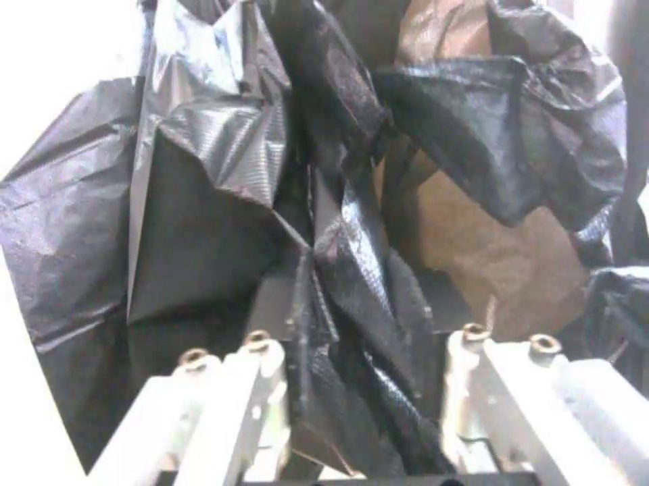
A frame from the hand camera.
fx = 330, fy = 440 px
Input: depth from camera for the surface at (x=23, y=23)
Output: 19.9 cm
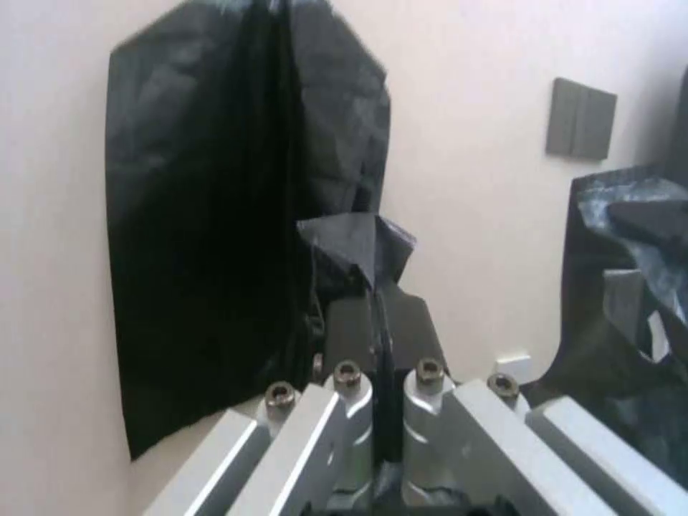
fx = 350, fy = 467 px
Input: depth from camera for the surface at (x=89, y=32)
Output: 25.9 cm
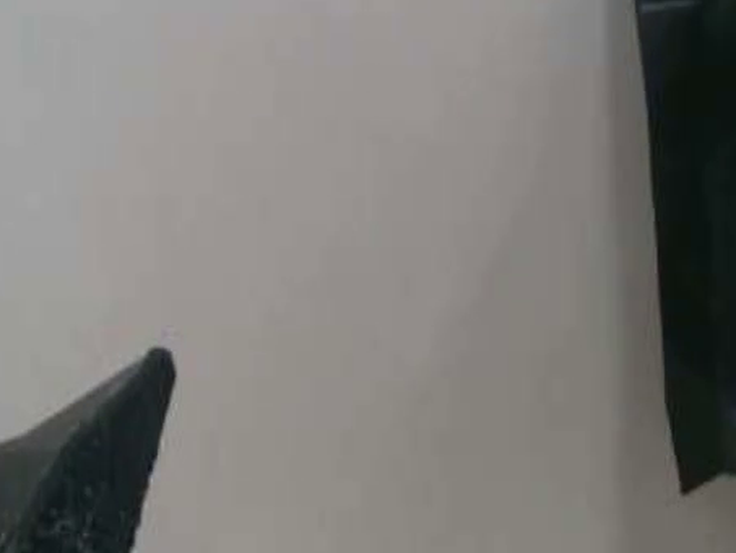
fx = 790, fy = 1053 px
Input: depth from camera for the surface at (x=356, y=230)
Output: 45.0 cm
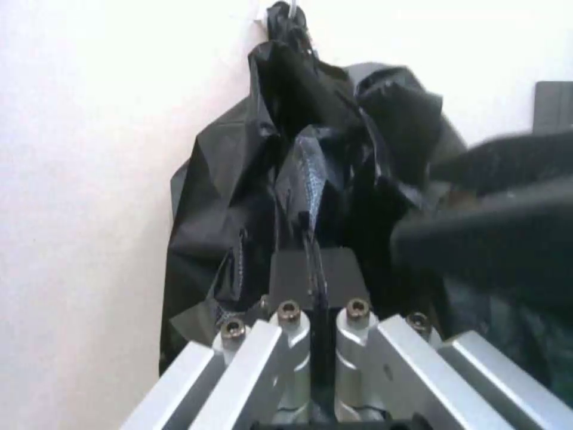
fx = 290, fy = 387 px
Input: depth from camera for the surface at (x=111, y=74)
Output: 24.8 cm
